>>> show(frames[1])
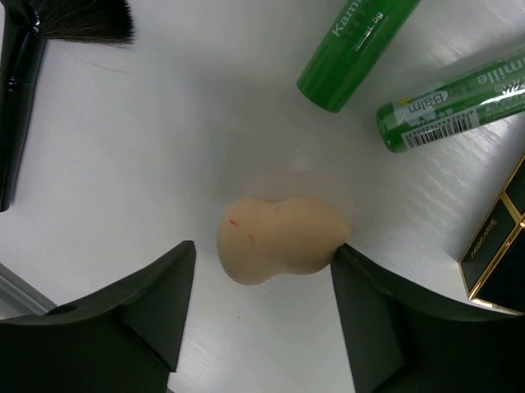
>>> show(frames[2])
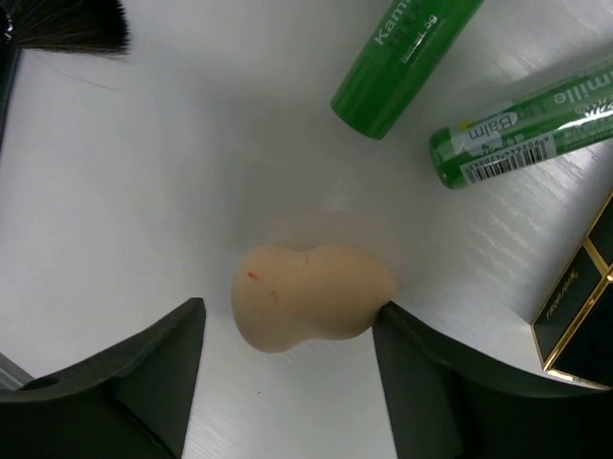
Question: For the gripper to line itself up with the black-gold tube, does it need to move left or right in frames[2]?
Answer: right

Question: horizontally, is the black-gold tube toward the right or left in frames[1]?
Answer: right

